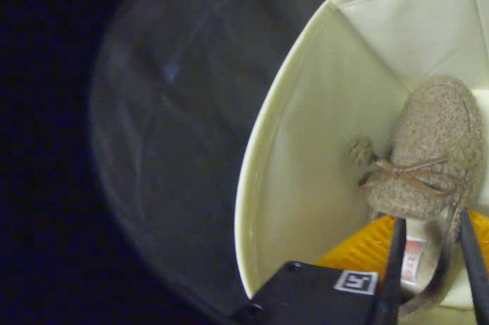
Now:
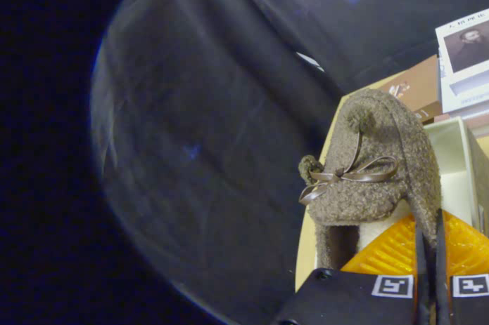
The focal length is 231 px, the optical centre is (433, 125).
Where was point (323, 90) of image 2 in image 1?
out of view
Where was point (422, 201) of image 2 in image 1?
moved
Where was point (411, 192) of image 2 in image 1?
moved
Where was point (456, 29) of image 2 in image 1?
out of view
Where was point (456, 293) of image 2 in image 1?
on the gripper
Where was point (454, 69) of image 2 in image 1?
out of view
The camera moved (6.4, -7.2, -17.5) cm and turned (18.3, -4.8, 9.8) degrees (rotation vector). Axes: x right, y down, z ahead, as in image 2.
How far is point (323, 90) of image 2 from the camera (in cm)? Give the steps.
In image 1: out of view, so can't triangulate
Estimated depth ≈ 90.6 cm
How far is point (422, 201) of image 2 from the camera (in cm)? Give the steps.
In image 1: it moved, so can't triangulate
Estimated depth ≈ 12.7 cm
